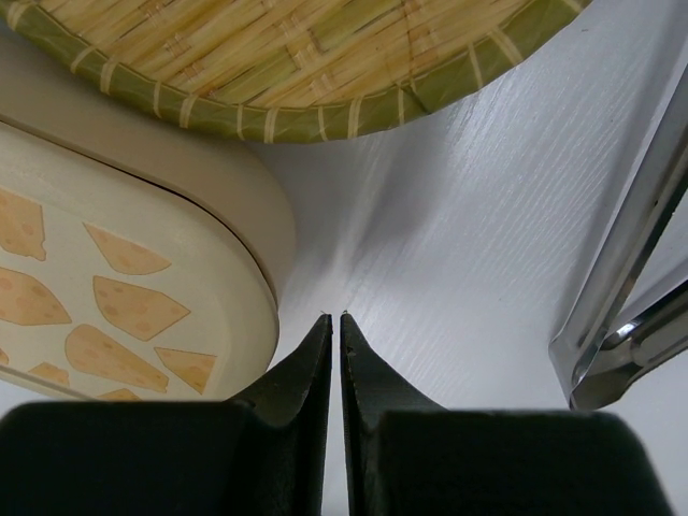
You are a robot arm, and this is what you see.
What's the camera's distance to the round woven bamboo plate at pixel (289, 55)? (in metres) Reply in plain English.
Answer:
Its depth is about 0.104 m.
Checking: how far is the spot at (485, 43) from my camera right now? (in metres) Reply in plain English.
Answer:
Close to 0.094 m.
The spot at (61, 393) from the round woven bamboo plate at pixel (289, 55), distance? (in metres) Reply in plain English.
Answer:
Estimated: 0.129 m.
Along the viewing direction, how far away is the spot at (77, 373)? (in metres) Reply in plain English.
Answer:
Roughly 0.131 m from the viewpoint.
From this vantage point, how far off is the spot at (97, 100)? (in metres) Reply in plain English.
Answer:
It's about 0.106 m away.
